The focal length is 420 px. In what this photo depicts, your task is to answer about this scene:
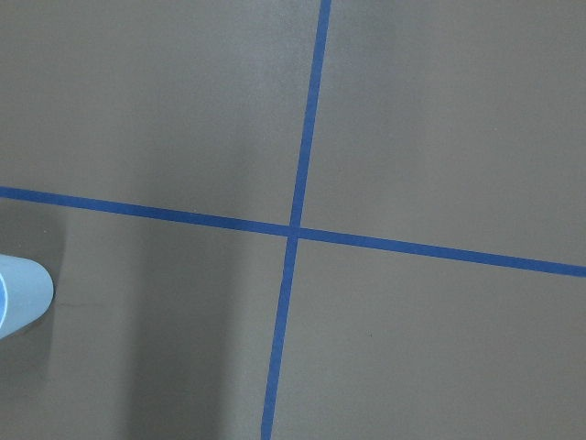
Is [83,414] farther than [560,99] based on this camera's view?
No

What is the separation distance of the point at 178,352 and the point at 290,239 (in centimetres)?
14.4

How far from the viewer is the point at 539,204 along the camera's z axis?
40.1cm

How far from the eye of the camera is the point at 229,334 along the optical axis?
385 mm

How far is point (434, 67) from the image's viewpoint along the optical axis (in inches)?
15.94

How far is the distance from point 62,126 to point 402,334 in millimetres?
369

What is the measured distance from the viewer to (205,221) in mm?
391

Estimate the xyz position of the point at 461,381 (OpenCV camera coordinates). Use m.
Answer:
(0.155, 0.151, 0.390)

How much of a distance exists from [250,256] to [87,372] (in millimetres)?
180

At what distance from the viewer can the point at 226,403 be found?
38.2 centimetres

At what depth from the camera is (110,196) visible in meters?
0.389

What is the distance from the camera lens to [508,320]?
1.293 ft

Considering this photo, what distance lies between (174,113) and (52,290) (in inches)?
7.68

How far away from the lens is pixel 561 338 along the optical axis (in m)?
0.395

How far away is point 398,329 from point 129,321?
0.246 meters

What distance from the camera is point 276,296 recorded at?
38.9 centimetres

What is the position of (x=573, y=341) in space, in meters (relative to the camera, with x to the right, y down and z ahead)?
(0.263, 0.116, 0.395)

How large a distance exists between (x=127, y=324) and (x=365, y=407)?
0.753ft

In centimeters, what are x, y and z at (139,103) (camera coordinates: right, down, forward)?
(-14.3, -10.8, 39.5)
